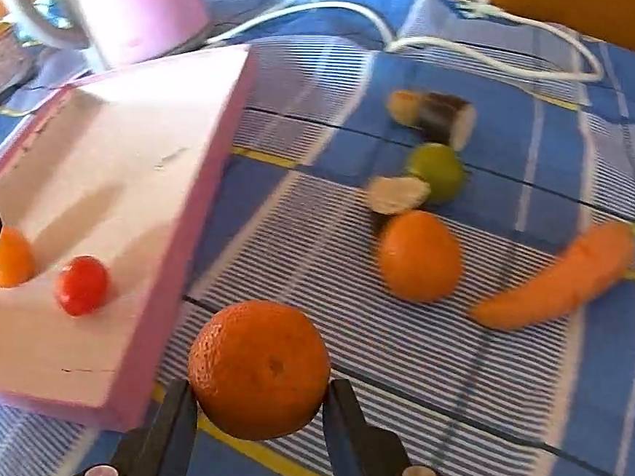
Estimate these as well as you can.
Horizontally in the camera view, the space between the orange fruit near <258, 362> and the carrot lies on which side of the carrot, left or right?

Left

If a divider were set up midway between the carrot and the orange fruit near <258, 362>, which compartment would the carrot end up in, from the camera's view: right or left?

Right

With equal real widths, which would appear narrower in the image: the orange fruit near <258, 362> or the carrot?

The carrot

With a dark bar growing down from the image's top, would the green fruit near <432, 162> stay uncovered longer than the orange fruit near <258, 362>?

No

